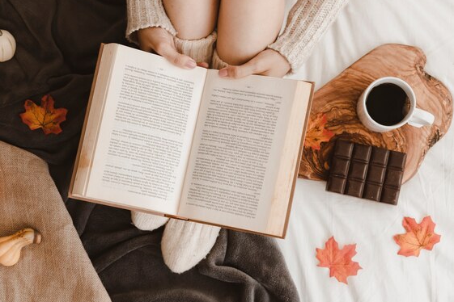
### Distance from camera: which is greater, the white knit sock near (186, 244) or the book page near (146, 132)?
the white knit sock

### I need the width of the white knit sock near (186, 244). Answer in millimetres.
about 83 mm

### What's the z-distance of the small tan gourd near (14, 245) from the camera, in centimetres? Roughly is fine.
about 100 cm

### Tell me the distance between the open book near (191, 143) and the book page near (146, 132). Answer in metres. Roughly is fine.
about 0.07 m

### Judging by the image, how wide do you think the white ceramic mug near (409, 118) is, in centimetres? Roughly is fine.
about 8 cm

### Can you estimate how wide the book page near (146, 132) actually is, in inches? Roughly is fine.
about 5 in

